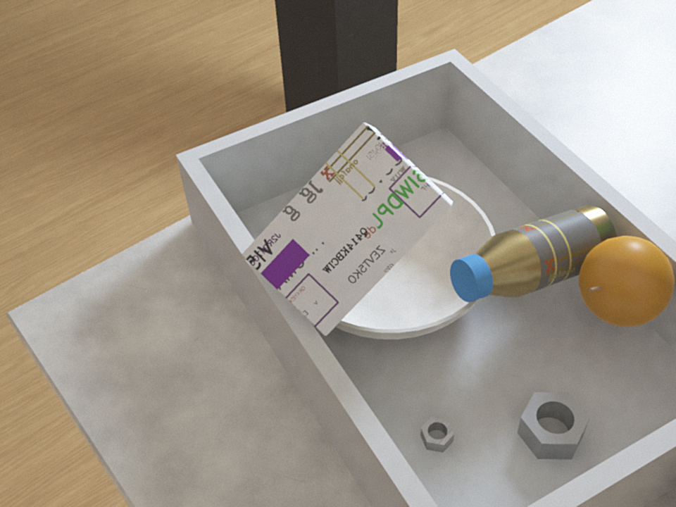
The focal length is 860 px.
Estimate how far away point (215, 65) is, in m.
2.232
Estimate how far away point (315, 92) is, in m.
1.853
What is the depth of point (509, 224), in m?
0.702
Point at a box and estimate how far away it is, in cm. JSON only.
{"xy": [347, 228], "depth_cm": 53.5}
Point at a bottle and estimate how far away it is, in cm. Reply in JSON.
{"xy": [531, 255], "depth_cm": 57.2}
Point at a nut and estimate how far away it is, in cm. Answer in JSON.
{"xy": [559, 411], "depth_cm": 57.3}
